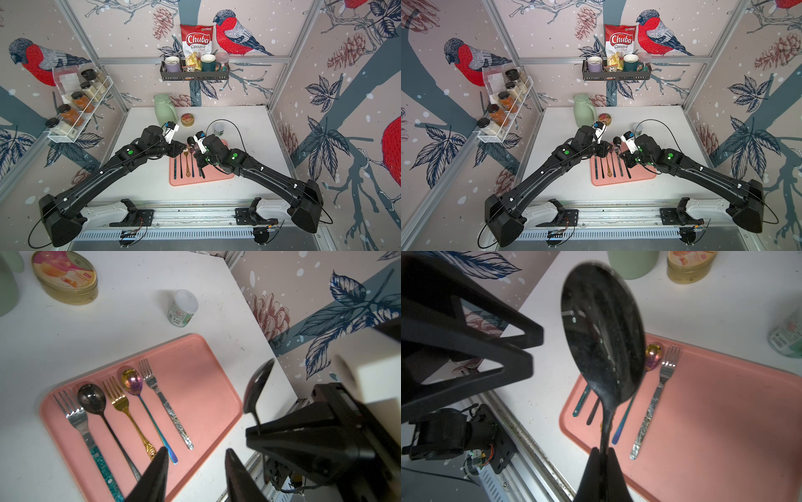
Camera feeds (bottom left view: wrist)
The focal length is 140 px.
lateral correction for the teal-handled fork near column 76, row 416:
left
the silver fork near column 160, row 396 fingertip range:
0.24m
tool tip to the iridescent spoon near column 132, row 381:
0.24m
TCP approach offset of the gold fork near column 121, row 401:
0.17m
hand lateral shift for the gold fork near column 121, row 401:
left: 0.15m
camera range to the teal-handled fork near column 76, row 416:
0.24m
